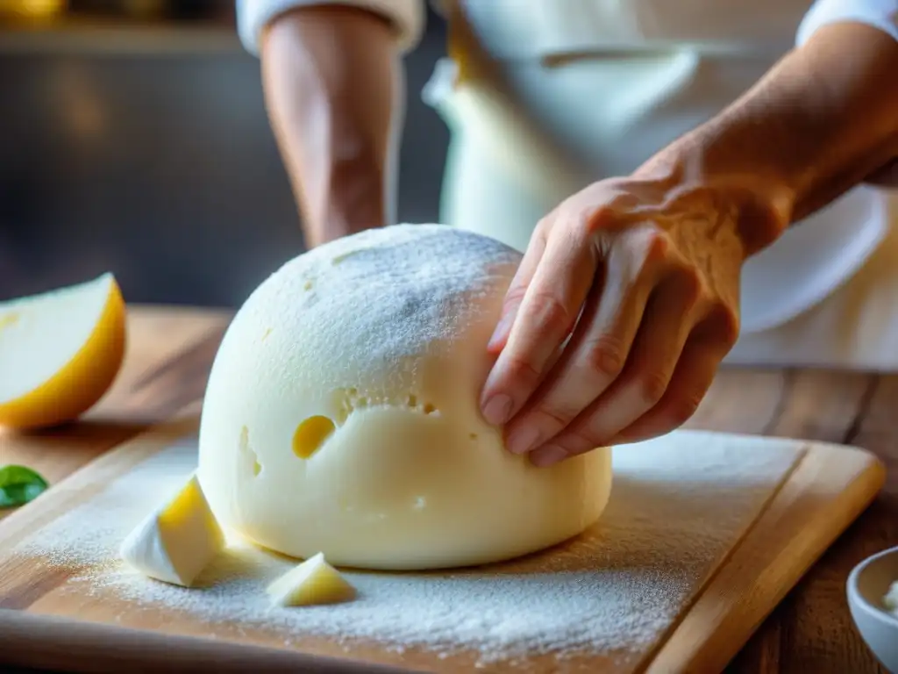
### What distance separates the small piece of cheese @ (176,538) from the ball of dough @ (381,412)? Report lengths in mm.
116 mm

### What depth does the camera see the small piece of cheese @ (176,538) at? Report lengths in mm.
834 mm

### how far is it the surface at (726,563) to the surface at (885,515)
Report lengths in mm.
144 mm

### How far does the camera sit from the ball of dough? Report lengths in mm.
840 mm

